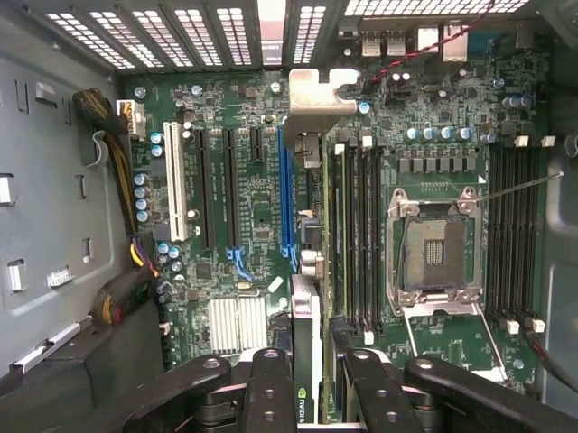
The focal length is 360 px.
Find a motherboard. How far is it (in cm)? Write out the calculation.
Location: (241, 218)
Edges: (135, 199), (543, 216)
Span in pixels = sqrt((543 - 135)**2 + (216 - 199)**2) = 408 px
Actual span ~ 31.6 cm
Distance = focal length * actual span / span in pixels = 360 * 31.6 / 408 = 27.9 cm
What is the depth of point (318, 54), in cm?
23.4
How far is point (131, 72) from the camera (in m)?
0.252
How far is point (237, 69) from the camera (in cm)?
25.7
